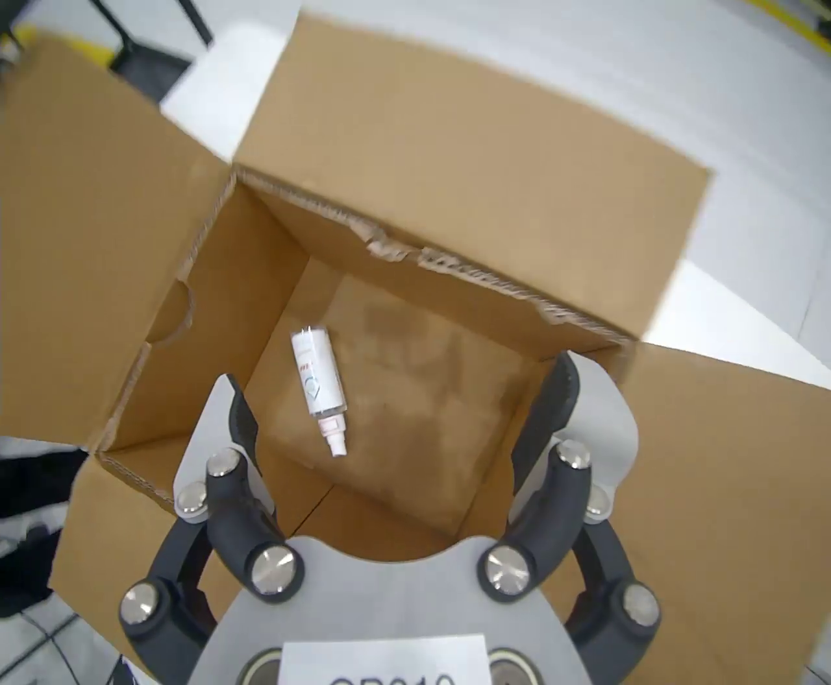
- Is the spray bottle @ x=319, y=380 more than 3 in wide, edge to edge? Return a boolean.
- false
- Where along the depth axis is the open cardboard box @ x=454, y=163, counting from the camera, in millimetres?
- about 205 mm
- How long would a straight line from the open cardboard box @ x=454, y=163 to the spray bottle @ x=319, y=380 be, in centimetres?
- about 22.9 cm
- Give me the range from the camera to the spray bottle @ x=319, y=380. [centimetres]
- about 31.5 cm
